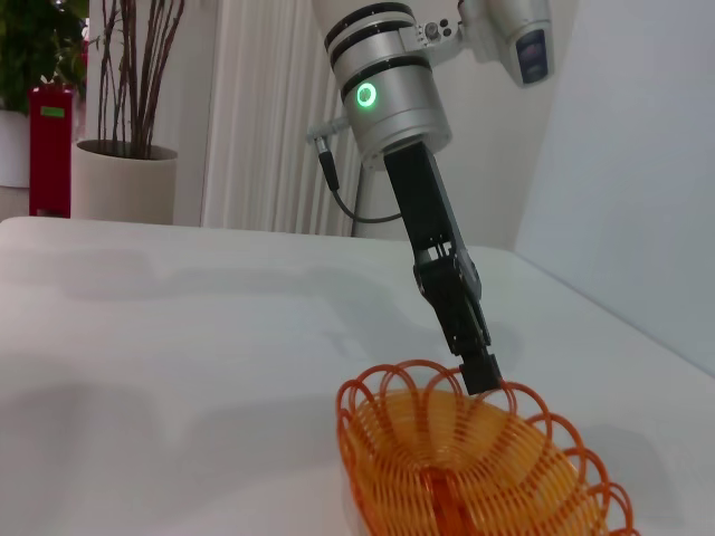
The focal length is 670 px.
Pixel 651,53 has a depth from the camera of 66 cm.
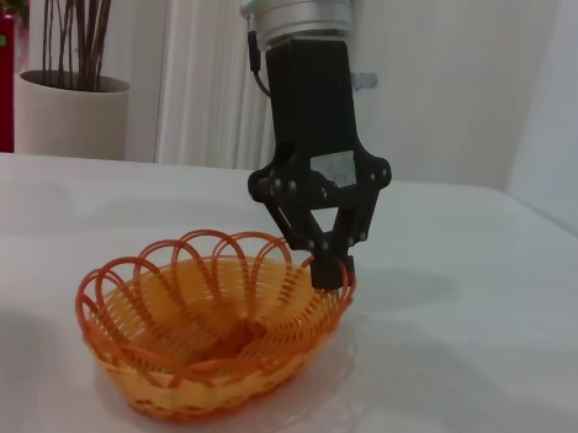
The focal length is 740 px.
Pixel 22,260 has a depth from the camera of 50 cm.
